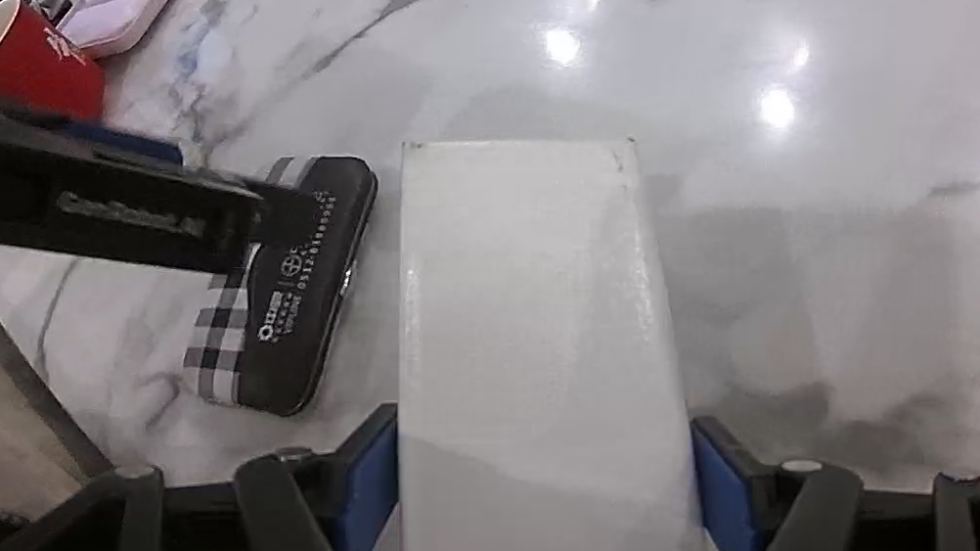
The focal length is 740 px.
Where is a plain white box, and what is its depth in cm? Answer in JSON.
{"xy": [543, 413], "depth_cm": 12.7}
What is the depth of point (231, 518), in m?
0.084
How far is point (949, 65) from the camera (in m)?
0.250
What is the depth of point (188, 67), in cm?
38.3
